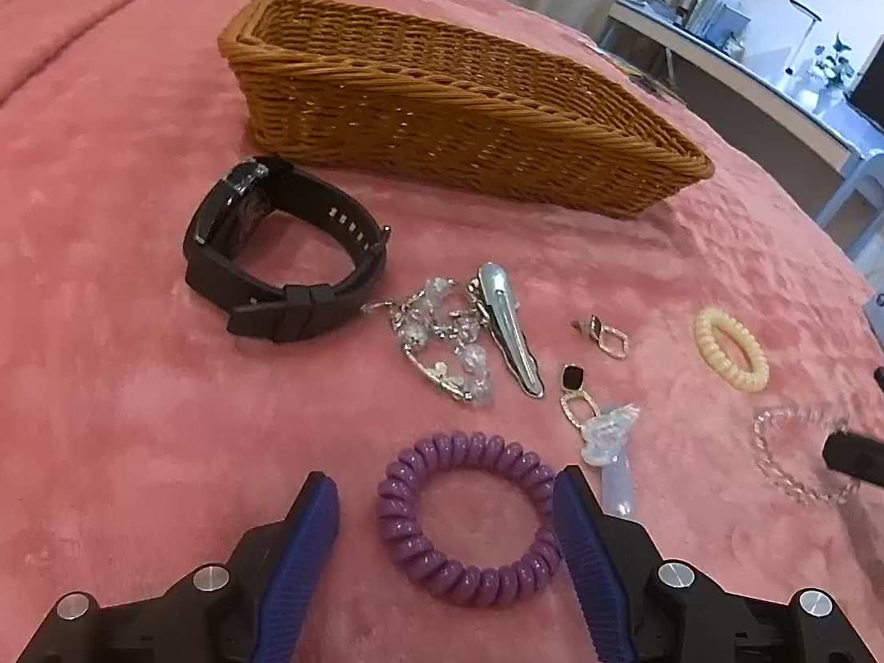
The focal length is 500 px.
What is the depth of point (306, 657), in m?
0.09
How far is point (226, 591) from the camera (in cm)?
6.8
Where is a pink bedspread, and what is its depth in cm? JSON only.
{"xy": [35, 419], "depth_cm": 10.0}
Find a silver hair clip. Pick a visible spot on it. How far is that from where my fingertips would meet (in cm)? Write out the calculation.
Where the fingertips would meet: pixel (447, 488), depth ≈ 13.1 cm
Silver hair clip: pixel (491, 288), depth ≈ 18.4 cm
Forward = object depth - fingertip depth = 18.4 - 13.1 = 5.3 cm
Right of the fingertips ≈ 1.6 cm
Down from the fingertips ≈ -6.1 cm
Distance = √(forward² + right² + down²) = √(5.3² + 1.6² + (-6.1)²) = 8.2 cm
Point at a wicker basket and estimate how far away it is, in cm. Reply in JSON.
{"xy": [343, 84], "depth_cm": 17.4}
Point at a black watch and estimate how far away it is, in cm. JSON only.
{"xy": [258, 187], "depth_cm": 14.8}
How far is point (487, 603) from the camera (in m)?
0.11
